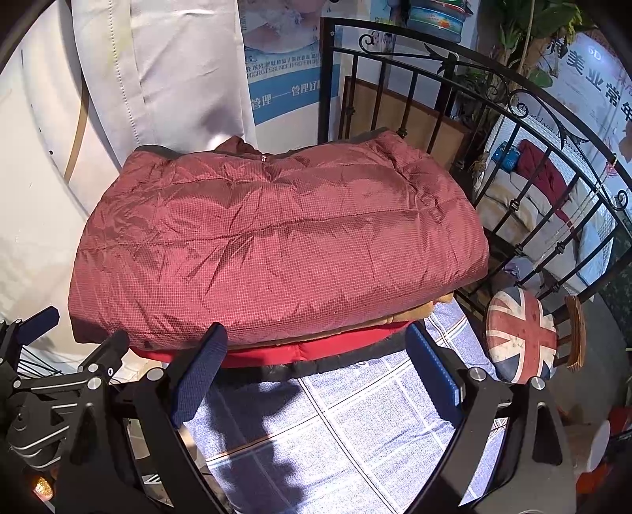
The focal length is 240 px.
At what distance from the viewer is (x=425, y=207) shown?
0.260 meters

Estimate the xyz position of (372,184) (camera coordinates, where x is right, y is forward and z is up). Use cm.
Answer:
(6.3, 25.1, 7.8)

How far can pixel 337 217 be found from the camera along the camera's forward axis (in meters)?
0.228

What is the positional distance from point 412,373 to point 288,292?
0.404 metres

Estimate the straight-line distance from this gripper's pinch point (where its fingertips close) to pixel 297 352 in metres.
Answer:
0.258

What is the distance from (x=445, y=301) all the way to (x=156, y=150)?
1.515 feet

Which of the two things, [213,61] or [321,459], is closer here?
[213,61]

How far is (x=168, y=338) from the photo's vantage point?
18.0 cm

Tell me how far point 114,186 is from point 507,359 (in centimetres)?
92.8

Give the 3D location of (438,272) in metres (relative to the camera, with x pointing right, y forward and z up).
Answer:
(0.123, 0.219, -0.016)

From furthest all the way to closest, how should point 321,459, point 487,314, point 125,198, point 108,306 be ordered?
point 487,314 → point 321,459 → point 125,198 → point 108,306

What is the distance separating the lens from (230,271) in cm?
19.7

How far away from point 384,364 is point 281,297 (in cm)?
37.0

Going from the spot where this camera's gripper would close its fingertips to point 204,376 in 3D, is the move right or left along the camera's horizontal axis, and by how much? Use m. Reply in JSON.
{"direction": "left", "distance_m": 0.049}

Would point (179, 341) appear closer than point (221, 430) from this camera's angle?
Yes

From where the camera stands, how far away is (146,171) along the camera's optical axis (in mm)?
254

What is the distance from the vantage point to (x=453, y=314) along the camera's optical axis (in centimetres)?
52.7

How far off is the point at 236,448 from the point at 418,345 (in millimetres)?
443

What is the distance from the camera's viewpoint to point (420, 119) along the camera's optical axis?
66.0 centimetres

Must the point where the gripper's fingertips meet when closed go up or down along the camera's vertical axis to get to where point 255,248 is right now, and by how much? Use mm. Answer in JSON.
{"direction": "up", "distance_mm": 43}

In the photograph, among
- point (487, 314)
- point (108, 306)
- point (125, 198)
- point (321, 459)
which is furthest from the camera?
point (487, 314)

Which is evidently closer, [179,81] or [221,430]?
[179,81]

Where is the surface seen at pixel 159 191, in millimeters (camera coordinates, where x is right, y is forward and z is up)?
(-179, 232, 75)

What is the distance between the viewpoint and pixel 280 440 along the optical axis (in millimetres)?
358

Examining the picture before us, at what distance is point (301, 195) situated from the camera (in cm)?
22.9

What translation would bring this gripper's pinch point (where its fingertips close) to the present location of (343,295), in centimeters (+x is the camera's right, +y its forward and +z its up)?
(2.3, 7.2, 0.3)

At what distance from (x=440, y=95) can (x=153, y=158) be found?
110.4cm
